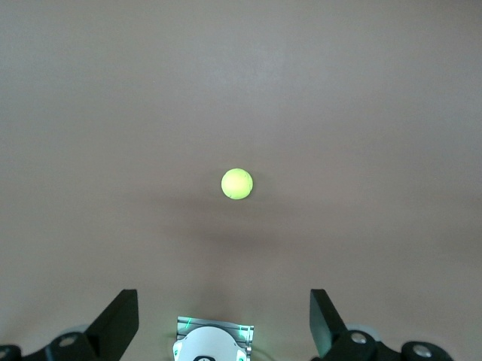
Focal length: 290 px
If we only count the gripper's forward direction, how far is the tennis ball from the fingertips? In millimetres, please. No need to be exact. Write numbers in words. four hundred forty-three millimetres
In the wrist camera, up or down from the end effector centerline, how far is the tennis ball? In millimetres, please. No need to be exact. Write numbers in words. twenty-six millimetres up
